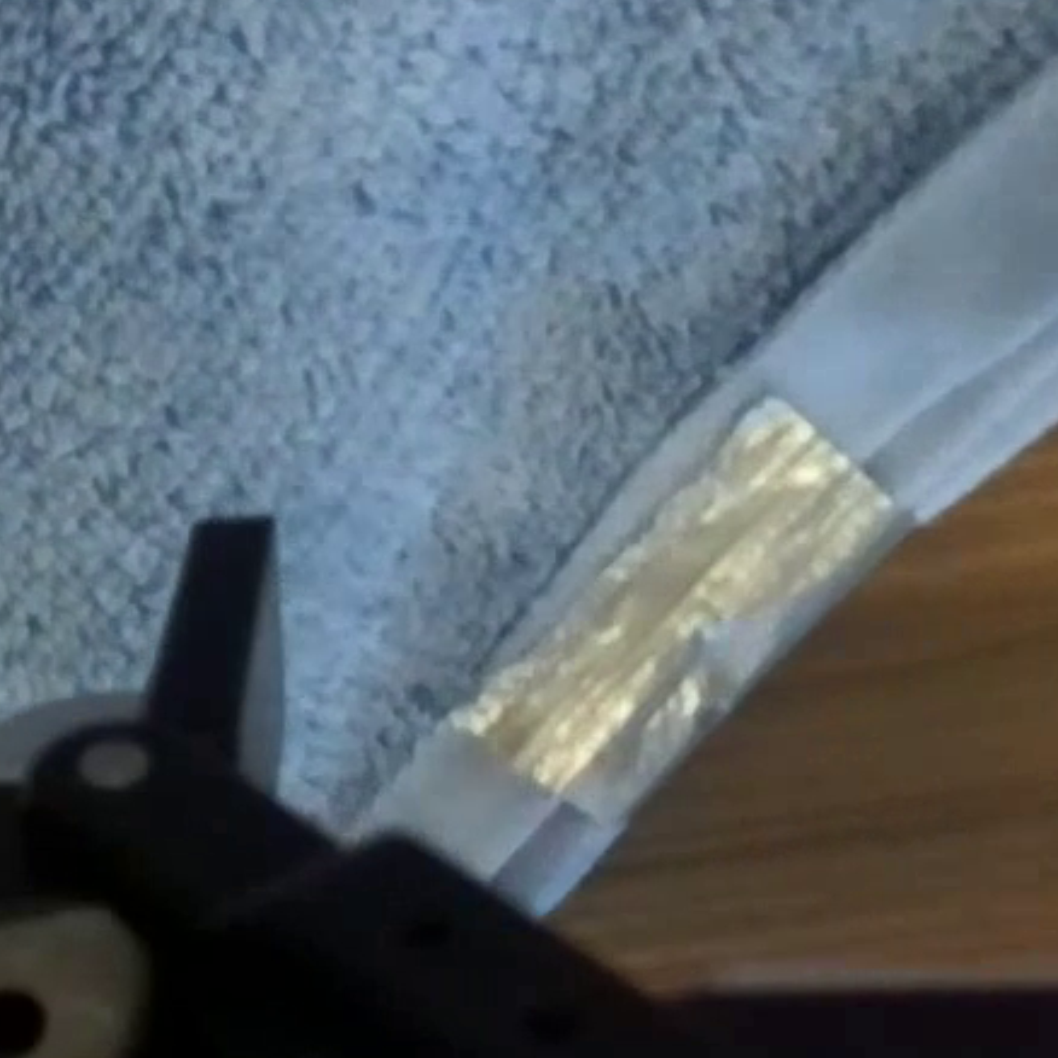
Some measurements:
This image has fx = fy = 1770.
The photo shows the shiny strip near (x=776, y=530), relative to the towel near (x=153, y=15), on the right.
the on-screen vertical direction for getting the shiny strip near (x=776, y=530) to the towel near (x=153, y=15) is up
